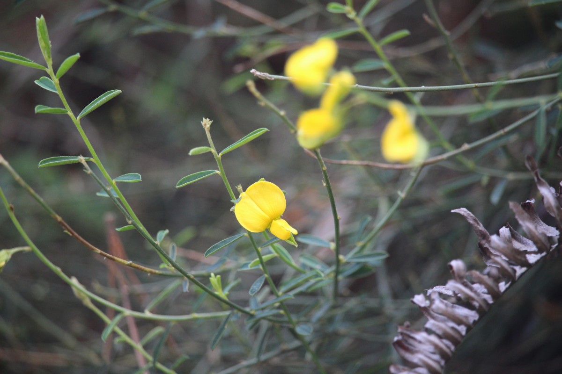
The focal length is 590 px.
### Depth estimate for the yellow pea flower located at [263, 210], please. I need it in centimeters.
About 16.0 cm.

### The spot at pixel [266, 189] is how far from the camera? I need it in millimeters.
About 159 mm.

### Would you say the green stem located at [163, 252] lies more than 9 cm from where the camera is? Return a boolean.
True

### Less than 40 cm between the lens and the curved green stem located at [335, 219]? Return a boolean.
True

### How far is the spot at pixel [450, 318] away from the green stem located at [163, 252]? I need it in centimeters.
About 8.1 cm.

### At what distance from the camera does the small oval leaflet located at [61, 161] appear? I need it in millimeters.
About 167 mm.

